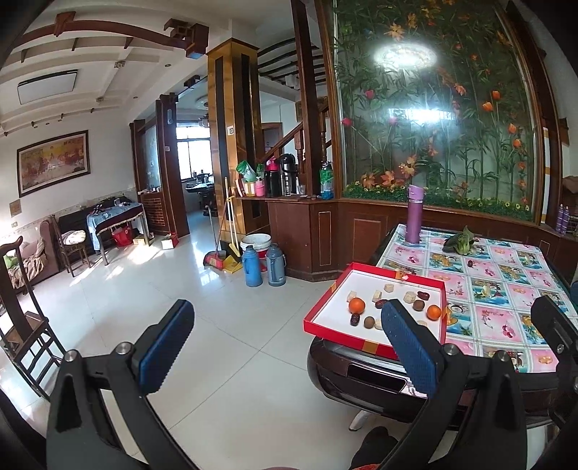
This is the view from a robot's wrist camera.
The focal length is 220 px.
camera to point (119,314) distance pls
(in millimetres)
Roughly 1485 mm

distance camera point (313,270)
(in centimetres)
Roughly 191.7 cm

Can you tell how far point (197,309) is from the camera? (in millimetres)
Roughly 1634 mm

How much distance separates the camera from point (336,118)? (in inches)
Roughly 61.0 in

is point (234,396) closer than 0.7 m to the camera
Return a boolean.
False

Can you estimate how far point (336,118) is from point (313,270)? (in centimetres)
Roughly 129.9 cm

